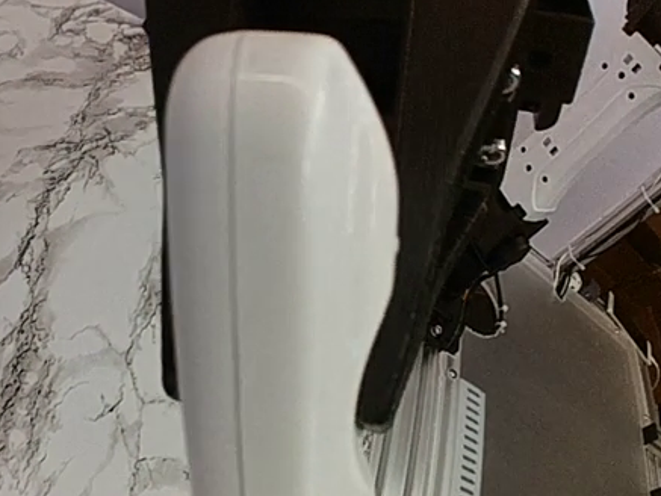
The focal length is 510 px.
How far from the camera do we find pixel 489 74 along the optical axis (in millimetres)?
68

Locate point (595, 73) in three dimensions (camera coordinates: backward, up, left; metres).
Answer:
(-0.374, 0.149, -0.221)

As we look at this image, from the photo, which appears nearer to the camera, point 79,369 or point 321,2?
point 321,2

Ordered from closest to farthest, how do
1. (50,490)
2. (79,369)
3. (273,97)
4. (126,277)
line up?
(273,97), (50,490), (79,369), (126,277)

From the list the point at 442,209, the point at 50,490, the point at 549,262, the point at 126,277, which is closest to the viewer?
the point at 442,209

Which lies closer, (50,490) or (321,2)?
(321,2)

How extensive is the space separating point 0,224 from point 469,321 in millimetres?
479

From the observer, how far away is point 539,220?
453 mm

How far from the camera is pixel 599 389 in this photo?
25.70 inches

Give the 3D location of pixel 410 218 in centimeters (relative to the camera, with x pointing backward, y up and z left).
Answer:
(-6.7, 0.4, -1.1)

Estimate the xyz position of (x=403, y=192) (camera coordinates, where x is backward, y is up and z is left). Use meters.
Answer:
(-0.068, 0.007, -0.010)

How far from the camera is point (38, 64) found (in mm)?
451

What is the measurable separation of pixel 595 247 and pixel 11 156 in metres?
0.775

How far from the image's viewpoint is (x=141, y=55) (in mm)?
549

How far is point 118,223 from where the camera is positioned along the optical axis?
0.391 metres

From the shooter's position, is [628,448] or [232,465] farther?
[628,448]

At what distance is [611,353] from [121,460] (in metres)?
0.756

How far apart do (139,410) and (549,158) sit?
0.386 meters

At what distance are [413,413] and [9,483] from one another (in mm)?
331

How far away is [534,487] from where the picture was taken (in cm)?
46.2

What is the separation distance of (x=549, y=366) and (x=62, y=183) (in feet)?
1.938

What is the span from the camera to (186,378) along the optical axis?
0.162 feet

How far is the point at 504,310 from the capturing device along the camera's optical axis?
60.3 cm
